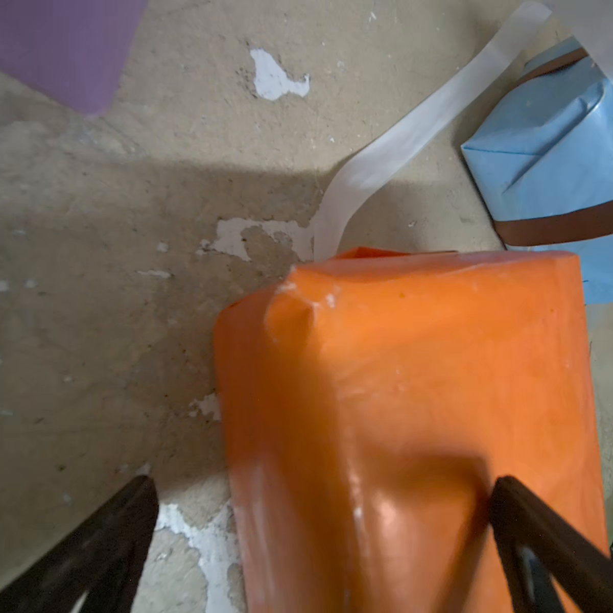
Straight-line distance, gripper fingertips to the loose white ribbon located at (x=413, y=128)? (in cm)

19.4cm

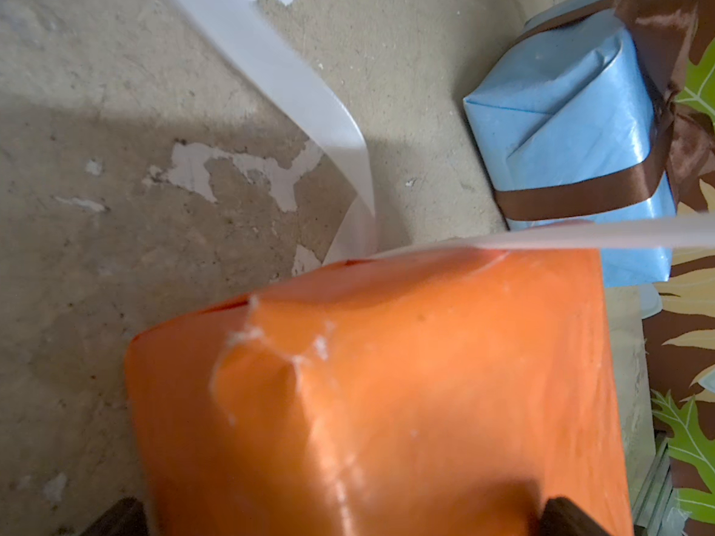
Straight-line distance, gripper fingertips to the light blue box located at (x=567, y=116)? (in cm)

20.2cm

